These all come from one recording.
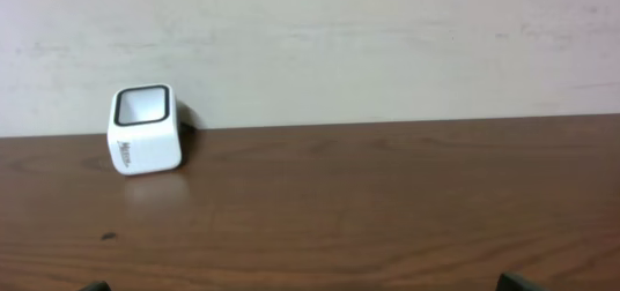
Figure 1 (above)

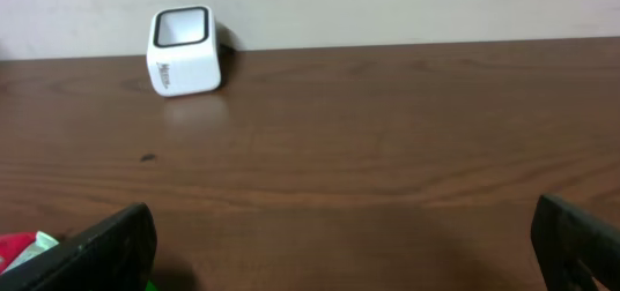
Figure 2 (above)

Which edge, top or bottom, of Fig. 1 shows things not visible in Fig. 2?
top
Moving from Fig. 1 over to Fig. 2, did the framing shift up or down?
down
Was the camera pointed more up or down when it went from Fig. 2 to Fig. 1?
up
